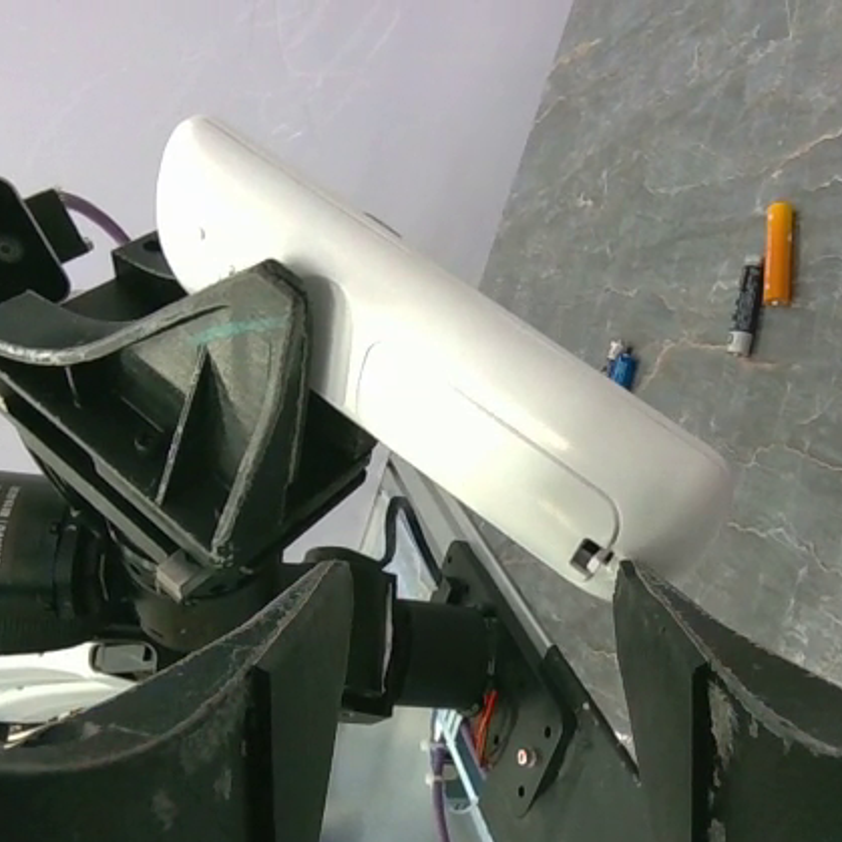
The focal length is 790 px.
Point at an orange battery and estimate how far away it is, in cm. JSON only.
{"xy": [778, 266], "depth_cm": 31.7}
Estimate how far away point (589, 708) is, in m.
0.388
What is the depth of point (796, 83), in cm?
33.8
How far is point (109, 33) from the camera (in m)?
0.540
